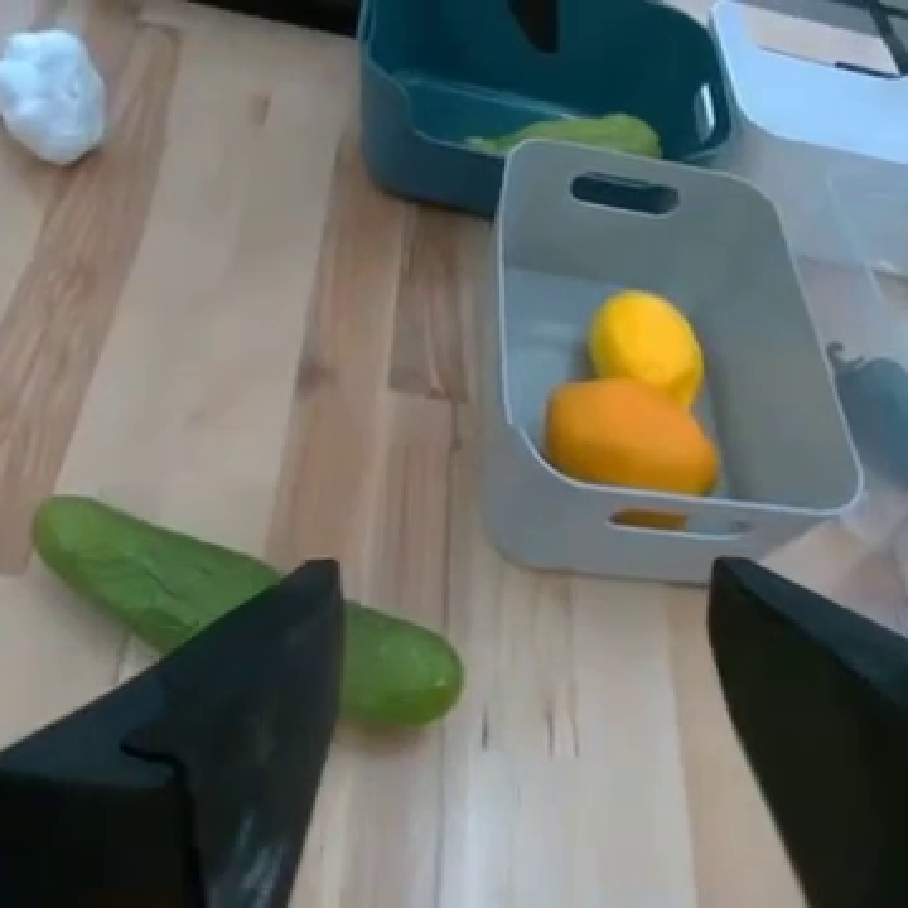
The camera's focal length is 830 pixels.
**Question:** Suppose someone pokes the cucumber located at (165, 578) so it slides left in the picture; does it go toward the centre or away from the centre of the frame?
**Answer:** Away from the centre

**Question:** Plotting raw top-origin pixel (x, y) centers on a standard y-up chart, which point sits nearer the chart's bottom, the lemon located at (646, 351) or the cucumber?
**Answer:** The lemon

**Question:** In a mirrored copy of this image, which would be further right, the cucumber or the lemon?
**Answer:** The cucumber

**Question:** Suppose another picture is butted against this photo's right edge. Is the lemon nearer that shared border than the opposite edge?
**Answer:** Yes

